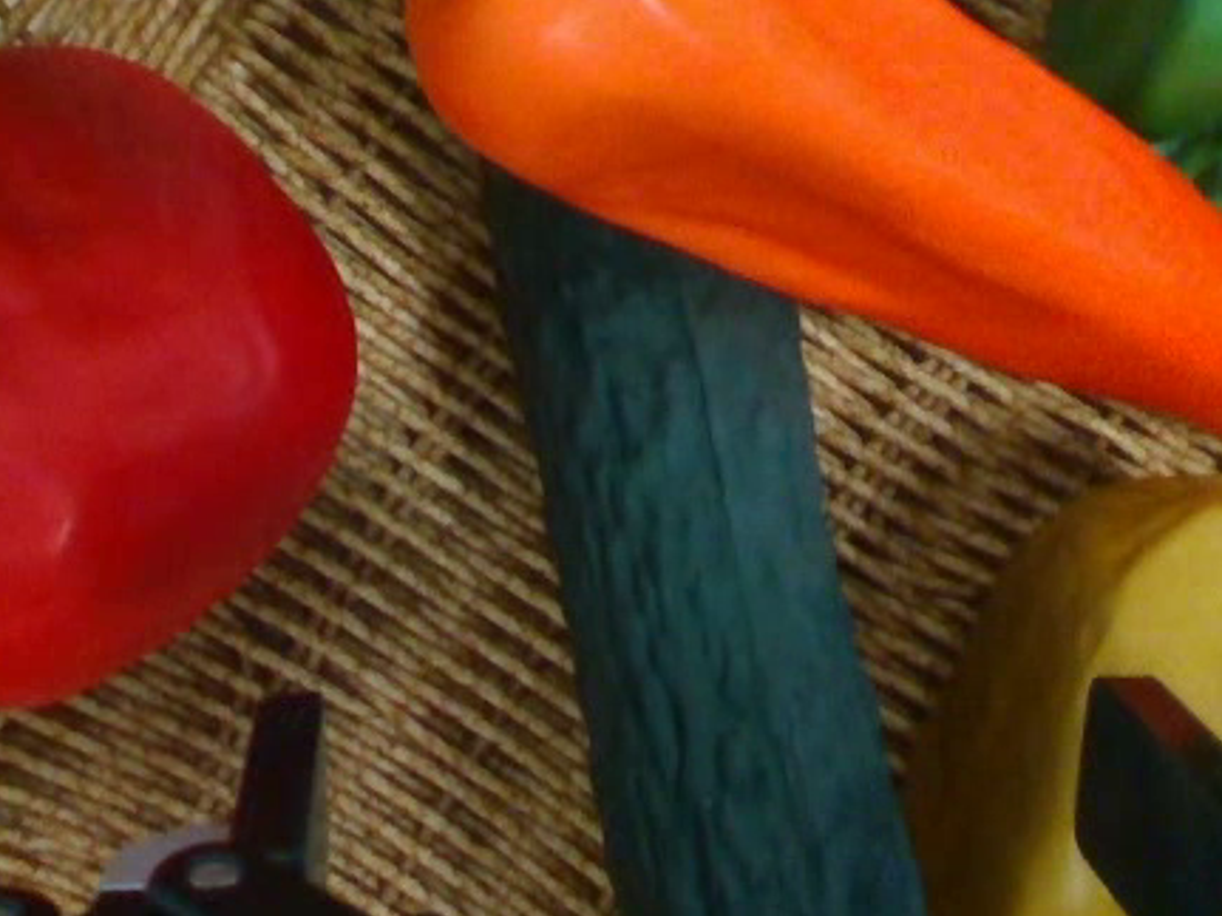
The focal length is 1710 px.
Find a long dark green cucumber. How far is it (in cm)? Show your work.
Location: (701, 684)
Opposite edges: (566, 611), (836, 558)
Size in the image = sqrt((836 - 566)^2 + (611 - 558)^2) = 275 px
True size: about 3.4 cm
Depth = focal length * true size / size in the image = 1710 * 3.4 / 275 = 21.1 cm
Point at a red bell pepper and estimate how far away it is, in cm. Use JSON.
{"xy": [21, 370], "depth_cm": 19.0}
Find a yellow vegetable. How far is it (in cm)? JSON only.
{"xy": [1013, 741], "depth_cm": 22.1}
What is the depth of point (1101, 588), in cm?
21.6
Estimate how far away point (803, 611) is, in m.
0.21
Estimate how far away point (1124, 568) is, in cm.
21.6
